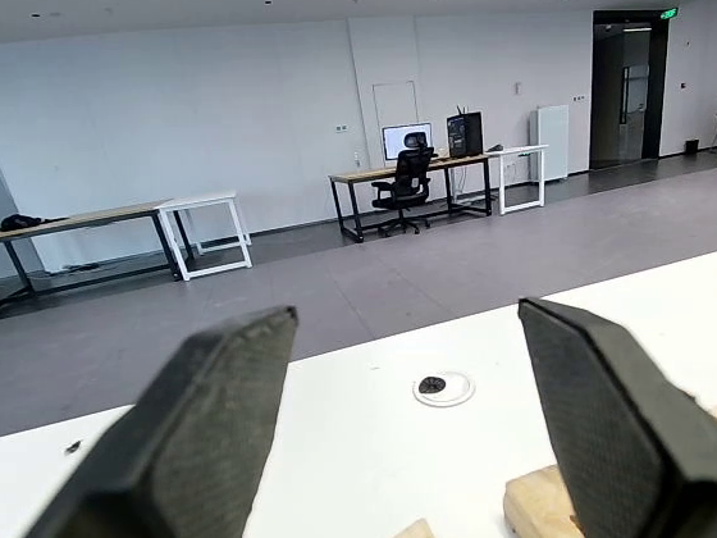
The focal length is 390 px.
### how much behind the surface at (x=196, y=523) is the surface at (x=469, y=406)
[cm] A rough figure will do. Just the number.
28

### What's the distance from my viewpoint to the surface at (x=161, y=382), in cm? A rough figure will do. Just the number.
6

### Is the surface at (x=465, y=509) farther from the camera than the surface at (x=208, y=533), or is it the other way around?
surface at (x=465, y=509)

